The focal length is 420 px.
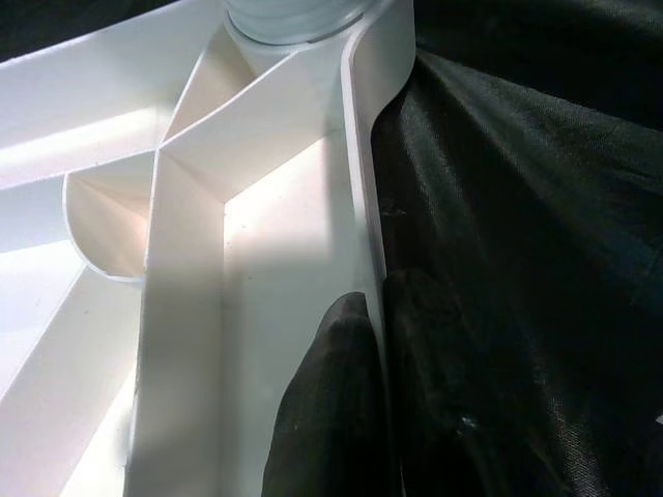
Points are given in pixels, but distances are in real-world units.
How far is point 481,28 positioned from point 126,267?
145 millimetres

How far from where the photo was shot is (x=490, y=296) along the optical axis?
0.384 feet

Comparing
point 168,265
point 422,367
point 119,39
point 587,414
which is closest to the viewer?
point 422,367

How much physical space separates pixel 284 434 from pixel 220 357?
82mm

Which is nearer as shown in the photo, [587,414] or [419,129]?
[587,414]

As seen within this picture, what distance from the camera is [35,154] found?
0.702ft

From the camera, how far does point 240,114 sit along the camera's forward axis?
13.8 cm

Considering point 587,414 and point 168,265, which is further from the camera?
point 168,265

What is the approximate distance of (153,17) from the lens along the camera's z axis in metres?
0.16

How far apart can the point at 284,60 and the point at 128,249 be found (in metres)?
0.08

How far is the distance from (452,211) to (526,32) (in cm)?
6.6

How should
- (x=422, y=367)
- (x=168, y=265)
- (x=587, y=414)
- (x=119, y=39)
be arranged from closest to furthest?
(x=422, y=367)
(x=587, y=414)
(x=168, y=265)
(x=119, y=39)

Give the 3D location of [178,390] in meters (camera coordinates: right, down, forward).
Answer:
(-0.043, 0.039, 0.117)

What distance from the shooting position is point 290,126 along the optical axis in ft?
0.48

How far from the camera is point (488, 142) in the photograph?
0.13 m

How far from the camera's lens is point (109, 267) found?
0.452 feet

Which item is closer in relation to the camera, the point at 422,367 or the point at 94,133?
the point at 422,367

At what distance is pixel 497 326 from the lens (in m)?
0.11

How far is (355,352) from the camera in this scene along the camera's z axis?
6.8cm

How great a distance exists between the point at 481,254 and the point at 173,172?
10.2 centimetres

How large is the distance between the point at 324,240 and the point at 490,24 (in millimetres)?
92

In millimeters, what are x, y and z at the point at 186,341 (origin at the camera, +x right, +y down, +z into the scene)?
(-44, 27, 126)

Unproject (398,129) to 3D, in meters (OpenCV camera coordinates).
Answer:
(0.022, -0.040, 0.140)
